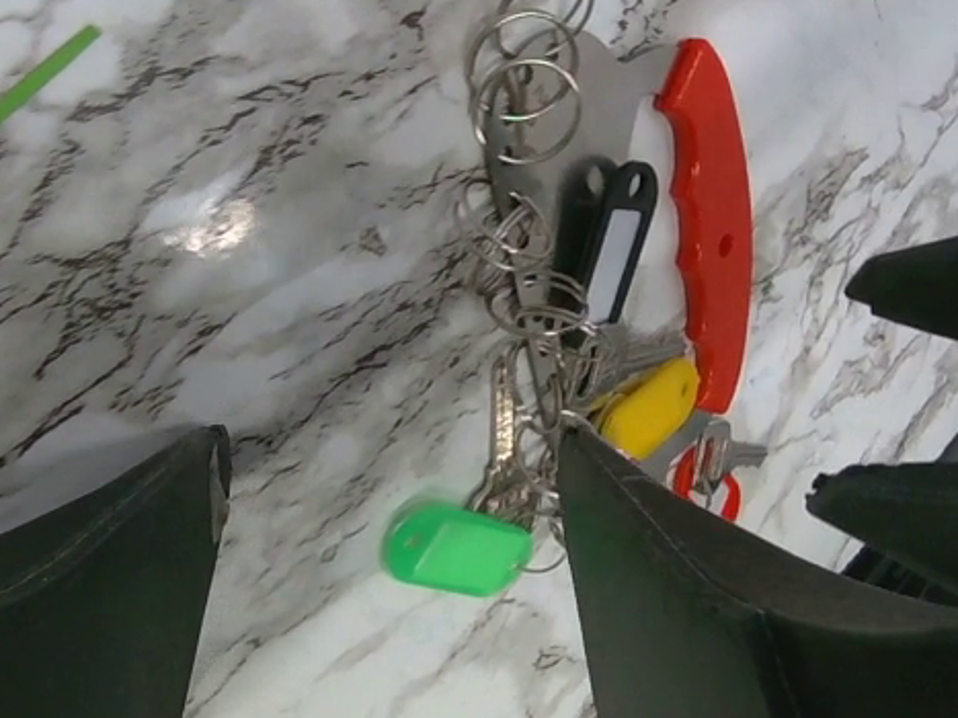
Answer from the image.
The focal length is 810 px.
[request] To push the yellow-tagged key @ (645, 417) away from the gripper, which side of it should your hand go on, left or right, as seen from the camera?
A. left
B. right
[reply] A
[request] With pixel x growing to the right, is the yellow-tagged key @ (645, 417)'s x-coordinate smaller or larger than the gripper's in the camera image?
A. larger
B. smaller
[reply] A
